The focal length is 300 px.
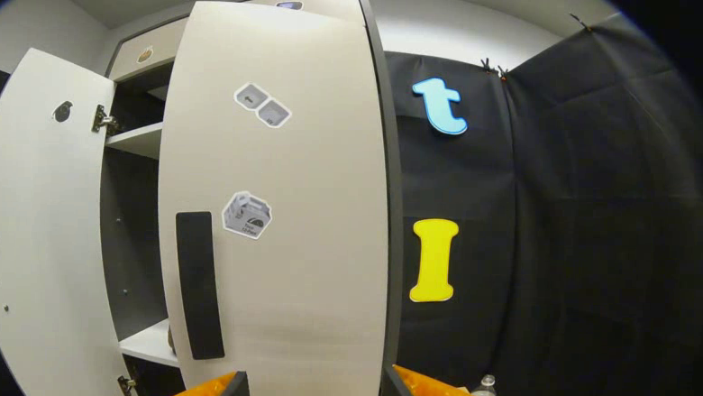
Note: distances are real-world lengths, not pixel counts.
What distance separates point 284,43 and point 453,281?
1037 mm

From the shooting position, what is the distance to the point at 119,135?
0.406 meters

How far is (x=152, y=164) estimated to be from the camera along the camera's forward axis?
559 millimetres

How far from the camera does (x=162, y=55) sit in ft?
1.299

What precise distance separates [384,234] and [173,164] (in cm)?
24.5

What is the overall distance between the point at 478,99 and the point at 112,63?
4.150 ft

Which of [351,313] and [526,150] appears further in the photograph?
[526,150]

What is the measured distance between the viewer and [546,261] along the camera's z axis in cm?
87.1

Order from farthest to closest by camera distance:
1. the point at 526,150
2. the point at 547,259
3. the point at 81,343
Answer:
the point at 526,150 → the point at 547,259 → the point at 81,343

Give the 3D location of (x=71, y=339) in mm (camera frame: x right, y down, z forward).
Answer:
(-426, 225, 223)

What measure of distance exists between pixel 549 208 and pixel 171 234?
1123mm

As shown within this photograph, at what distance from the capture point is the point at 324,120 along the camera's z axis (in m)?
0.314

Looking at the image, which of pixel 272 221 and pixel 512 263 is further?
pixel 512 263

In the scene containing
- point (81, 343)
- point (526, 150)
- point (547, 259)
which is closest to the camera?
point (81, 343)

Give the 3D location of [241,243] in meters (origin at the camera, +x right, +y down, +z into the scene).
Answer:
(-0.114, 0.052, 0.280)

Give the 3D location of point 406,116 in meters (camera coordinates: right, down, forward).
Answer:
(0.229, -0.374, 1.105)

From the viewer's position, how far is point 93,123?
344 mm

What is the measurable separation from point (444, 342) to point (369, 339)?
3.033 ft

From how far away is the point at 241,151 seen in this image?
0.947 ft

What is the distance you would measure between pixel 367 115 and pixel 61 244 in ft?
1.601

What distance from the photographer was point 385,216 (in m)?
0.314

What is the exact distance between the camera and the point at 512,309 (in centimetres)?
96.8
